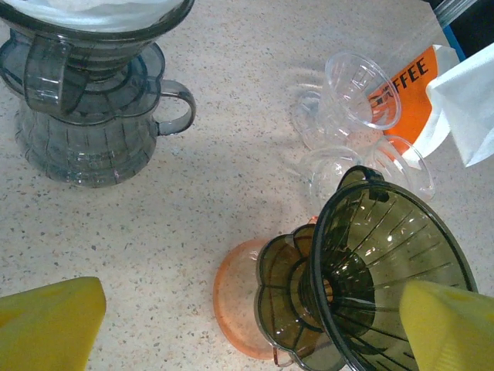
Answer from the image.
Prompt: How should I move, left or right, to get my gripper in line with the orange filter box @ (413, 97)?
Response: right

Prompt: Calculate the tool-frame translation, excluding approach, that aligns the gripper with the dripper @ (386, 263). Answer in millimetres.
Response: 87 mm to the right / 60 mm down

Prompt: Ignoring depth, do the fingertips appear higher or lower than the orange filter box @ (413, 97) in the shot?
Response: lower

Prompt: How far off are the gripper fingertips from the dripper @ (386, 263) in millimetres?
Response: about 135 mm

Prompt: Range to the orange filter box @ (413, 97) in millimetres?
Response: about 402 mm

